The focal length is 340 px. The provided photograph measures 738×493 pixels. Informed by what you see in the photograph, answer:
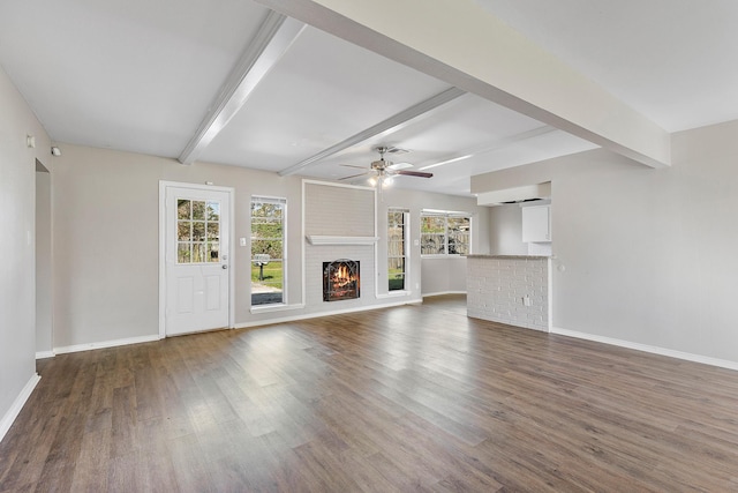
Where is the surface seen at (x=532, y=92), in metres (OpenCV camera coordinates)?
(1.04, -0.98, 2.14)

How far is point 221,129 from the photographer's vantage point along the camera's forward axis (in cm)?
363

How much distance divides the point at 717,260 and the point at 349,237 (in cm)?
501

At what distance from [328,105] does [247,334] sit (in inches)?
137

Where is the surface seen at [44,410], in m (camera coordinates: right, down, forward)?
(-2.52, 1.27, 2.61)

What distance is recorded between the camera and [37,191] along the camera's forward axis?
12.8 ft

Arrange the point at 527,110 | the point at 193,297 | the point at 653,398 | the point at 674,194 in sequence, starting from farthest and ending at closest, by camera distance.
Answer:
the point at 193,297 > the point at 674,194 > the point at 653,398 > the point at 527,110

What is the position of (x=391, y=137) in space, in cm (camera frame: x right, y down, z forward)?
(26, -125, 386)

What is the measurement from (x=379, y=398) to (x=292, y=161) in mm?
3525

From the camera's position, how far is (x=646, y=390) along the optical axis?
2908mm

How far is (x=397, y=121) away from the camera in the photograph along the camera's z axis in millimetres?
3234

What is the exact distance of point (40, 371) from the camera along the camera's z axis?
345 centimetres

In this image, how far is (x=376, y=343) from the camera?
14.3 feet

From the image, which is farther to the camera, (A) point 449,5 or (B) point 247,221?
(B) point 247,221

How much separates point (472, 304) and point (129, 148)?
5664 mm

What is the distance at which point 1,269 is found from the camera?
237 centimetres

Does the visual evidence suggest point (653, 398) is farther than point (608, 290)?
No

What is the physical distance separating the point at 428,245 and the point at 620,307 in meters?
4.89

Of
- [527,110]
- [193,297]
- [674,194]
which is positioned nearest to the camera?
[527,110]

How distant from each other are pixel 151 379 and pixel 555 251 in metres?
5.22

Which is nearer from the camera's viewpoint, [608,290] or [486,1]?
[486,1]

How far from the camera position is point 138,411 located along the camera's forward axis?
2588 millimetres

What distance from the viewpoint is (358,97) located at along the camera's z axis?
284 centimetres
